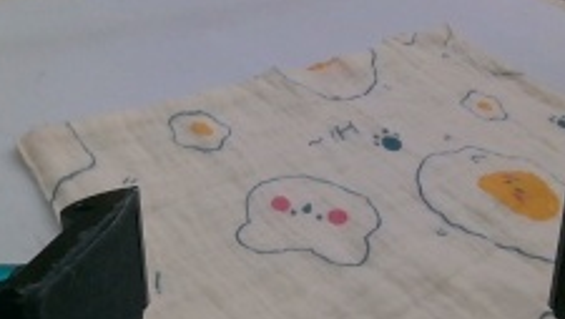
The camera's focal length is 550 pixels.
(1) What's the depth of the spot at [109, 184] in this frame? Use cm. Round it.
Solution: 21 centimetres
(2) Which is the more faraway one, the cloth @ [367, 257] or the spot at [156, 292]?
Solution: The cloth @ [367, 257]
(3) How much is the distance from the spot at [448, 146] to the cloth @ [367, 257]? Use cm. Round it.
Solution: 10 centimetres
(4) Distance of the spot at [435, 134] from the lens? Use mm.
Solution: 282 millimetres
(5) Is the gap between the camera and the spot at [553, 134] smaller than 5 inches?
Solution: No
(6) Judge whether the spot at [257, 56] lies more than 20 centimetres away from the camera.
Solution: Yes
